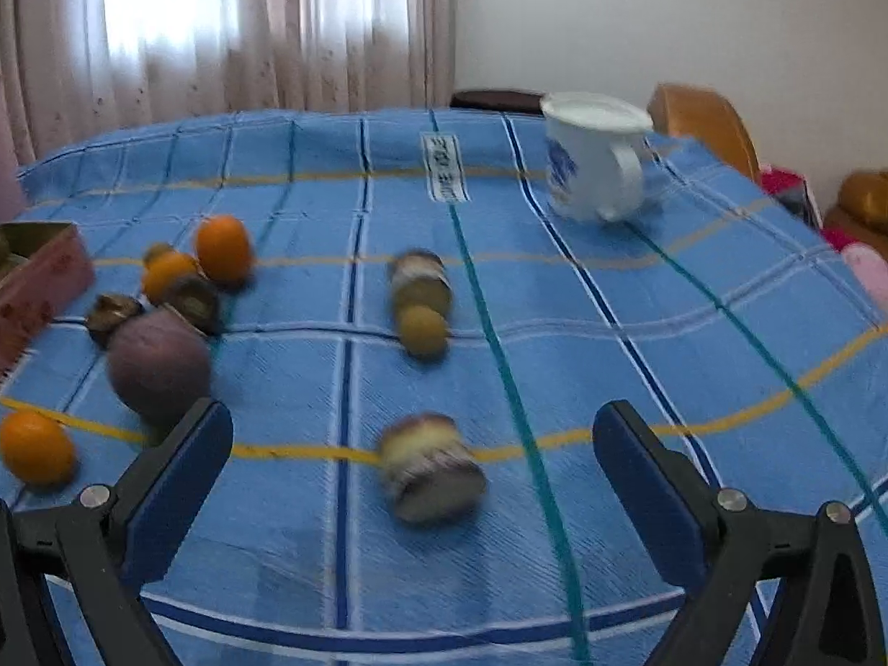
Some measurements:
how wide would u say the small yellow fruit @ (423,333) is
1.0 inches
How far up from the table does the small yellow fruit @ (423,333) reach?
0.6 inches
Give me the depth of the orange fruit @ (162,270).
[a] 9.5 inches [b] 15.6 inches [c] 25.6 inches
[a] 9.5 inches
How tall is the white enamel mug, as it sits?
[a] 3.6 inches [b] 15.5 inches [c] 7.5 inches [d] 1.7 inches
[a] 3.6 inches
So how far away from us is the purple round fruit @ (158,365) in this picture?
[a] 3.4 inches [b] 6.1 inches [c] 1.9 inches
[b] 6.1 inches
